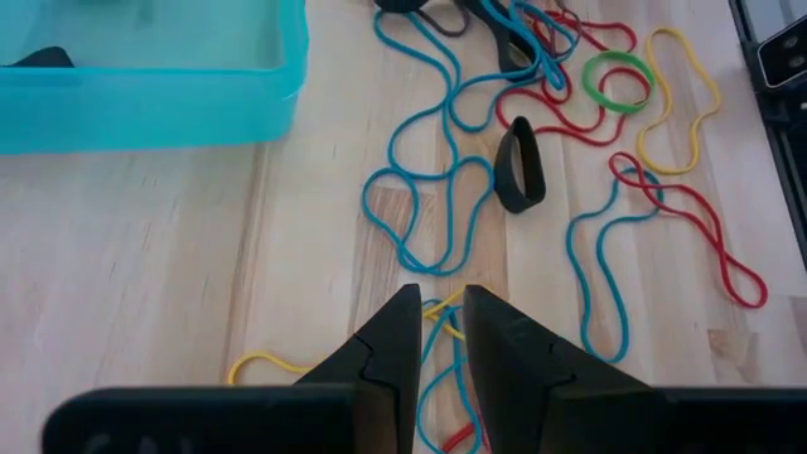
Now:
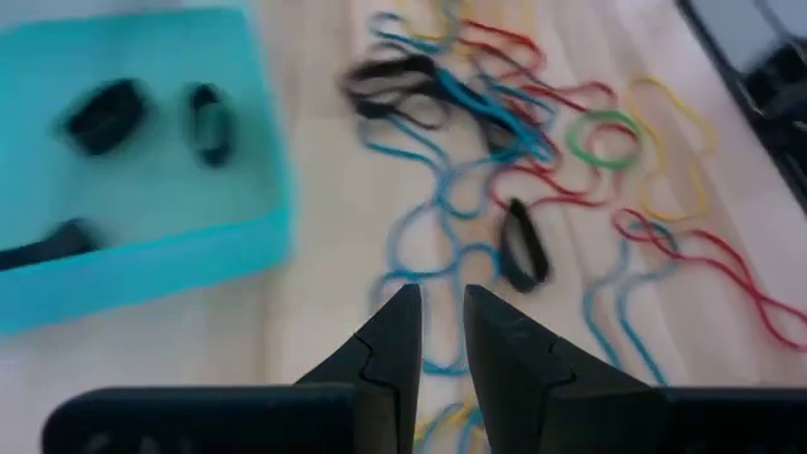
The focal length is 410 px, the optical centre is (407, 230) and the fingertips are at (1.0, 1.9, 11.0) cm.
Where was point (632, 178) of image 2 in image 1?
[634, 125]
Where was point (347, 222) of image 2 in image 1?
[350, 112]
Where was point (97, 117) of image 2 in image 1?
out of view
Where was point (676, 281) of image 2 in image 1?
[654, 228]
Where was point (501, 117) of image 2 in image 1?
[523, 36]
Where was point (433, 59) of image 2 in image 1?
out of view
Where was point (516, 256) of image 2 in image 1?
[512, 177]
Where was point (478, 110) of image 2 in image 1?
[502, 23]
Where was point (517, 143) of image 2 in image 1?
[533, 67]
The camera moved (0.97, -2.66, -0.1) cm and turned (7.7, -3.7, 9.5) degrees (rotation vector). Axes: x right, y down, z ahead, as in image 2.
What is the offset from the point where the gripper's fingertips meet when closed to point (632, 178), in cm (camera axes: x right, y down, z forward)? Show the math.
Same point in image 1: (634, 125)
Lens distortion: small
Corrected for the turn = (634, 125) rotated by (-7.7, 3.7, -9.5) degrees = (646, 141)
Disparity in y = 141 - 178 = -37 px
Pixels from centre = 141 - 230 = -89 px
Depth = (focal length * move down - pixels from centre * move ahead) / disparity = (410 * (-2.66) - (-89) * (-0.1)) / (-37) = (-1090.6 - 8.9) / (-37) = -1099.5 / (-37) = 29.7 cm
Right of the camera ≈ 16.5 cm
Down from the camera ≈ -3.8 cm
Offset = (right, down, depth) - fingertips = (16.5, -3.8, 29.7) - (1.0, 1.9, 11.0) = (15.5, -5.7, 18.7) cm
Between the fingers? no
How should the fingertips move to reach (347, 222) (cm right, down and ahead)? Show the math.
Same point in image 1: (350, 112)
Lens distortion: small
Corrected for the turn = (350, 112) rotated by (-7.7, 3.7, -9.5) degrees = (364, 179)
Disparity in y = 179 - 222 = -43 px
Pixels from centre = 179 - 230 = -51 px
Depth = (focal length * move down - pixels from centre * move ahead) / disparity = (410 * (-2.66) - (-51) * (-0.1)) / (-43) = (-1090.6 - 5.1) / (-43) = -1095.7 / (-43) = 25.5 cm
Right of the camera = (x - centre x) * depth / focal length = (347 - 407) * 25.5 / 410 = -3.7 cm
Down from the camera = (y - centre y) * depth / focal length = (222 - 230) * 25.5 / 410 = -0.5 cm
Offset = (right, down, depth) - fingertips = (-3.7, -0.5, 25.5) - (1.0, 1.9, 11.0) = (-4.7, -2.4, 14.5) cm
Between the fingers? no
